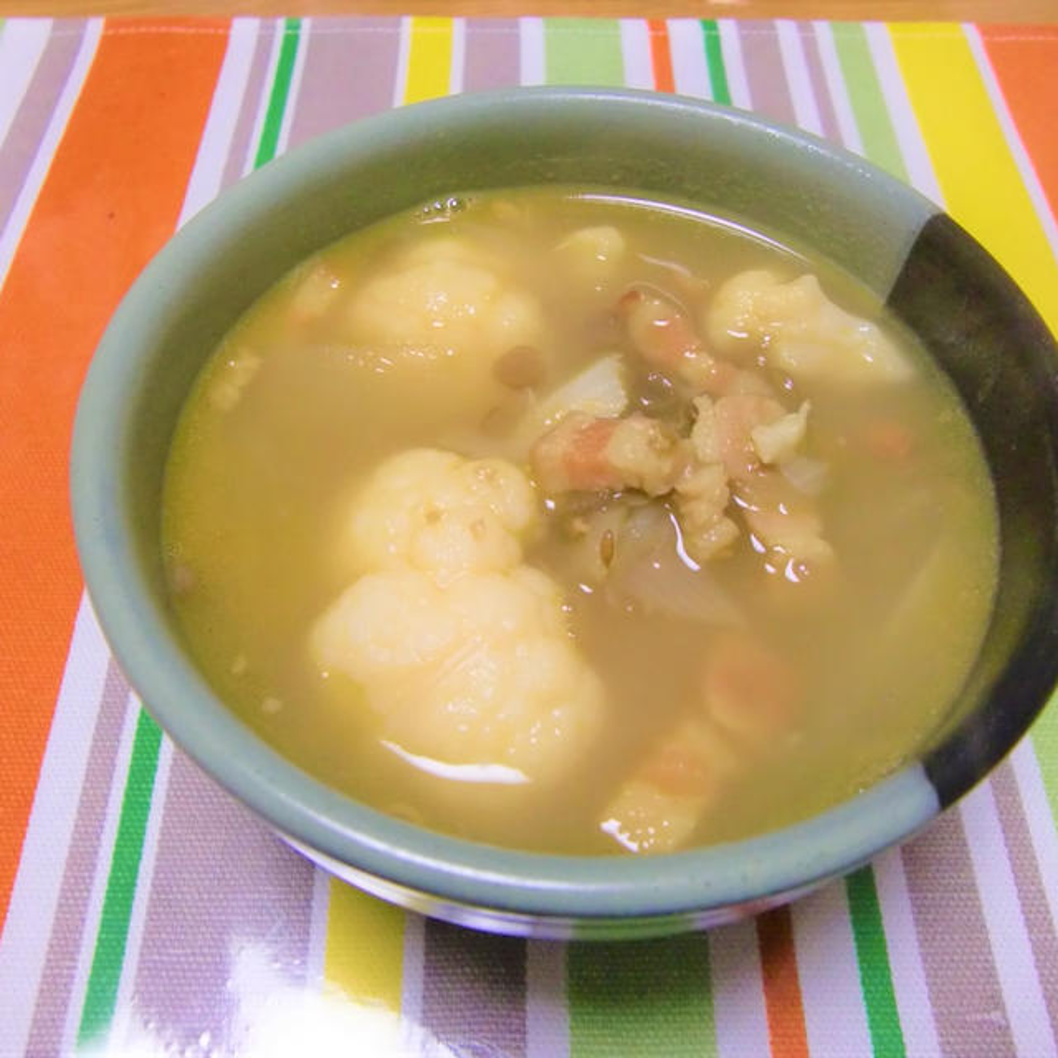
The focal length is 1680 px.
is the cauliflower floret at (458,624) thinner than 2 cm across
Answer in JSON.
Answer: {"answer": false}
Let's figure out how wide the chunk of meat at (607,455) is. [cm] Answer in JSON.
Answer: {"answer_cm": 1.2}
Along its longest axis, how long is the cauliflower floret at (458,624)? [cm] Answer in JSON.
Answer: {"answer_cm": 5.4}
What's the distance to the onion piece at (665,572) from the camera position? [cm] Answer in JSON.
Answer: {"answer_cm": 27.4}
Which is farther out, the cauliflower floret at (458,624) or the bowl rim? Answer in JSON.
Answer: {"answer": "cauliflower floret"}
